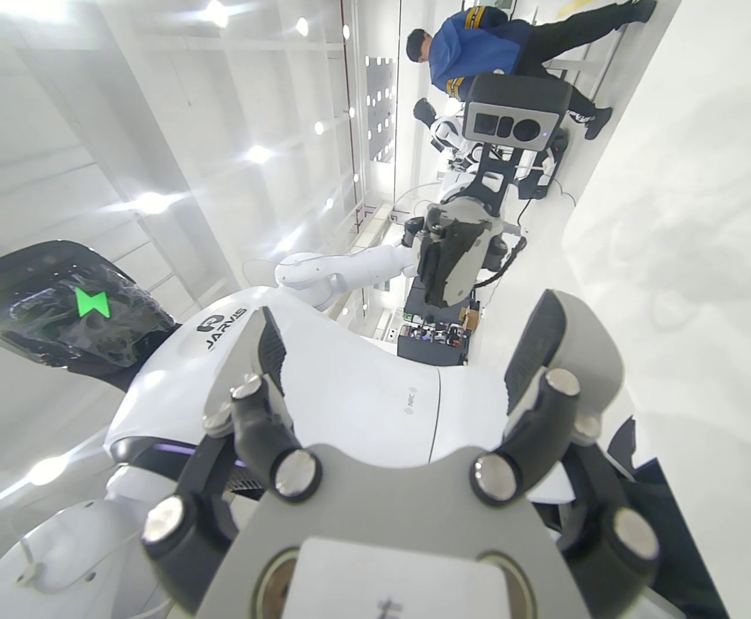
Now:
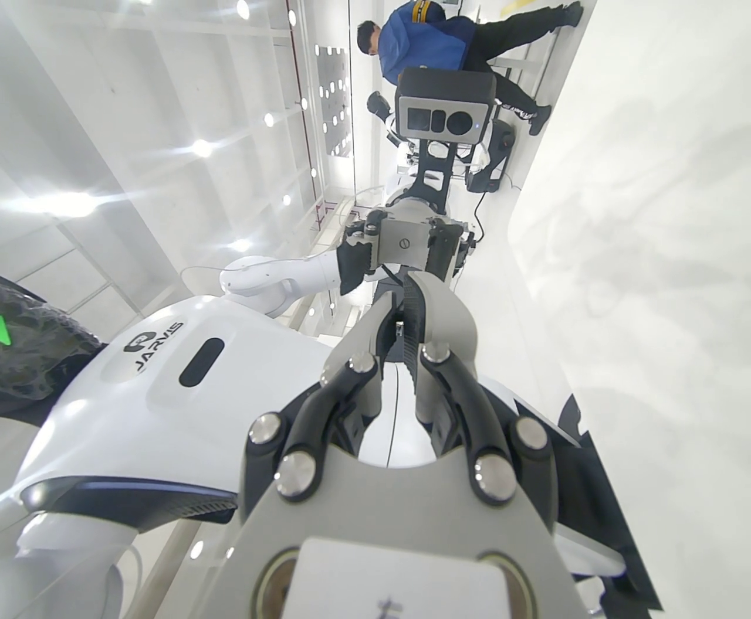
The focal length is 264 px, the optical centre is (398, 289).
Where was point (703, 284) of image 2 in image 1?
out of view
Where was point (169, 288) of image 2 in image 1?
[222, 280]
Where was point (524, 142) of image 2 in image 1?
[579, 146]
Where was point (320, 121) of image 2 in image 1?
[365, 128]
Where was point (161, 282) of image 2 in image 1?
[215, 274]
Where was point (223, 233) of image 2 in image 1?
[271, 232]
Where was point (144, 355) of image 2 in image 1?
[214, 335]
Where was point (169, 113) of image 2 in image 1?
[233, 123]
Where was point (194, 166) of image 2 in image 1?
[250, 171]
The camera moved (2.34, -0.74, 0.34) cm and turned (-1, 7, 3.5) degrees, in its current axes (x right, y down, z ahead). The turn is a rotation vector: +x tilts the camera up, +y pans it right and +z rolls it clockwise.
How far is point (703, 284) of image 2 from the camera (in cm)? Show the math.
In image 1: out of view, so can't triangulate
Depth by eye ≈ 20.2 cm
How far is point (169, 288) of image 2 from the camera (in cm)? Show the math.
In image 1: (222, 280)
Lens distortion: small
With the camera's turn undone = (222, 280) rotated by (1, -7, -3.5) degrees = (171, 287)
Disparity in x = 171 − 169 = 2 px, too small to triangulate
Depth by eye ≈ 361.3 cm
